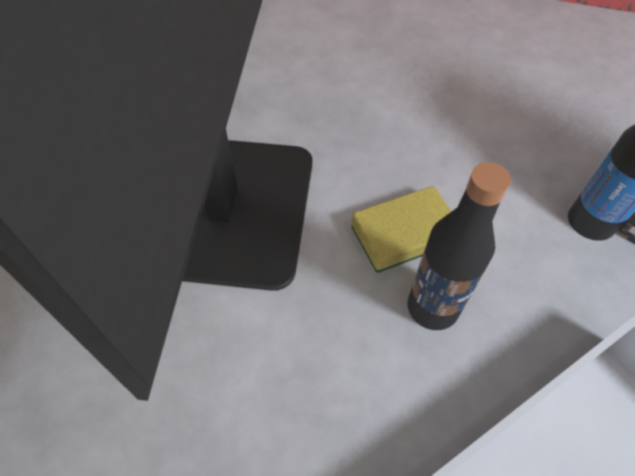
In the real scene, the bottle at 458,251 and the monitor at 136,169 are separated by 272 mm, point to point.
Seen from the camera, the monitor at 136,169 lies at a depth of 332 mm.
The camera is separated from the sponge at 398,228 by 619 mm.
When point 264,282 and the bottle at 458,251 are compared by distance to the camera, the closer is the bottle at 458,251.
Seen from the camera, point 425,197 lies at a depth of 643 mm.
